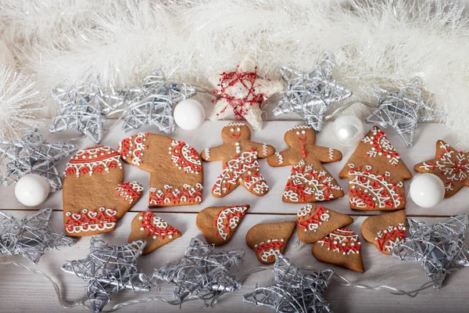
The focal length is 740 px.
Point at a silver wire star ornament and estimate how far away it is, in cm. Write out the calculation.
Pixel: (311, 93)
Edges: (273, 110), (334, 81)
Size in the image = √((334 - 273)² + (110 - 81)²) = 68 px
Real size ≈ 8.3 cm
Depth = focal length · real size / size in the image = 740 · 8.3 / 68 = 90.3 cm
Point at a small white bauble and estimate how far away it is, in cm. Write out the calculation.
Pixel: (32, 189)
Edges: (15, 194), (48, 185)
Size in the image = √((48 - 15)² + (194 - 185)²) = 34 px
Real size ≈ 4.0 cm
Depth = focal length · real size / size in the image = 740 · 4.0 / 34 = 87.1 cm
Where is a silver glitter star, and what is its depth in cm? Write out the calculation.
Pixel: (202, 271)
Edges: (153, 277), (241, 260)
Size in the image = √((241 - 153)² + (277 - 260)²) = 90 px
Real size ≈ 9.6 cm
Depth = focal length · real size / size in the image = 740 · 9.6 / 90 = 78.9 cm
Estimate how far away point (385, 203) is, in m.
0.858
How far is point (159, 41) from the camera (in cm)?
94.3
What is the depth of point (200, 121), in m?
0.916
